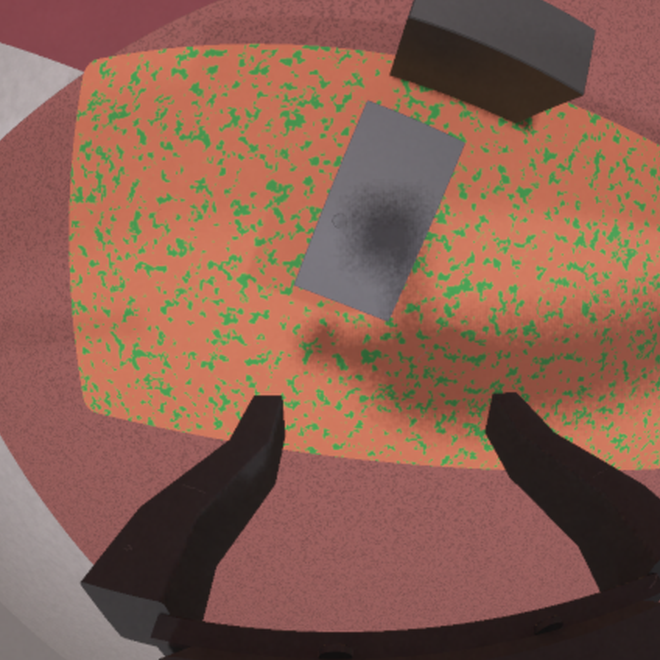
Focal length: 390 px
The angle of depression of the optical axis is 72 deg.
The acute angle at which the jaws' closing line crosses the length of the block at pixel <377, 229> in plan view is 69 deg.
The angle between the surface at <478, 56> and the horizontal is 90 deg.
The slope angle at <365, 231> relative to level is 0 deg.
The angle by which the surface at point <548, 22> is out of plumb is 90 deg.
